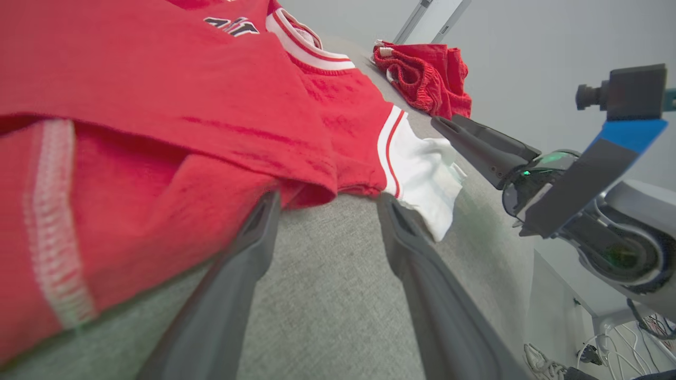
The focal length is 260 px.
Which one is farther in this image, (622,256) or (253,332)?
(622,256)

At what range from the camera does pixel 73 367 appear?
61 mm

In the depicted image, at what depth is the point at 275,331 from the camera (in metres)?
0.094

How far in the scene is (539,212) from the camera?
15.8 cm

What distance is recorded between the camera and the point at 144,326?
74 mm

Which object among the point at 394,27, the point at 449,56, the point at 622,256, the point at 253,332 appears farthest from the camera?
the point at 394,27

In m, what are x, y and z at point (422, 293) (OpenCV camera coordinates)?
(0.022, 0.028, 0.066)

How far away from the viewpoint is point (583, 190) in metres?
0.141

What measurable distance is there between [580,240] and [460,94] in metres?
0.268

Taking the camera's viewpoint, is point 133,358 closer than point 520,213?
Yes

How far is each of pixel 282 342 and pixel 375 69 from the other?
39.3 cm

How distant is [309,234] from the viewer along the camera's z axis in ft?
0.421

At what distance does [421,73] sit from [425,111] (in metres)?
0.051

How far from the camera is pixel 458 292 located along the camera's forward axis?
0.210 ft

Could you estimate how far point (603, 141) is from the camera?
0.137m

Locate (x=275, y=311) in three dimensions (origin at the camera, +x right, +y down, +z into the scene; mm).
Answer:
(-23, 49, 98)

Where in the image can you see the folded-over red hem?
(303,179)

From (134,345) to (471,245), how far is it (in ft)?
0.733
